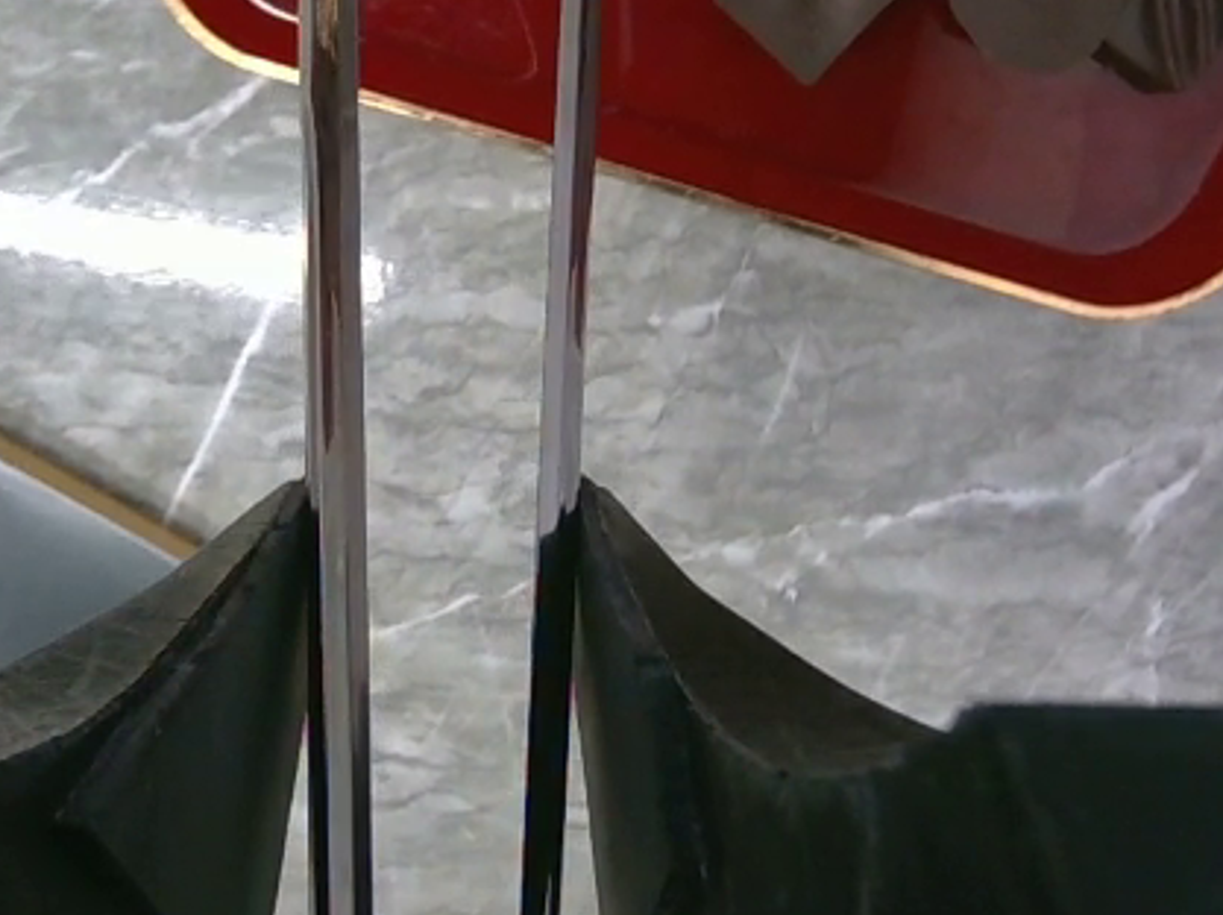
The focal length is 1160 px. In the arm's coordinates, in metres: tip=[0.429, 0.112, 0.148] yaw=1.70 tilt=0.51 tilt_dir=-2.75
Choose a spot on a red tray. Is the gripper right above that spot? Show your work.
Red tray: pixel (1083, 195)
Where the gripper would land: (549, 231)
Offset right in the picture ≈ 0.117 m
Offset up in the picture ≈ 0.013 m
Picture right, in the arm's axes = (cos(yaw), sin(yaw)) = (cos(1.70), sin(1.70)) = (-0.129, 0.992)
Picture up, in the arm's axes = (-sin(yaw), cos(yaw)) = (-0.992, -0.129)
Move = offset right × picture right + offset up × picture up = 0.117 × (-0.129, 0.992) + 0.013 × (-0.992, -0.129) = (-0.028, 0.114) m
Goal = tip + move = (0.429, 0.112) + (-0.028, 0.114) = (0.401, 0.226) m
Distance to move = √((-0.028)² + 0.114²) = 0.117 m
Lined up (within 0.02 m)? 0.117 ≥ 0.02, so no
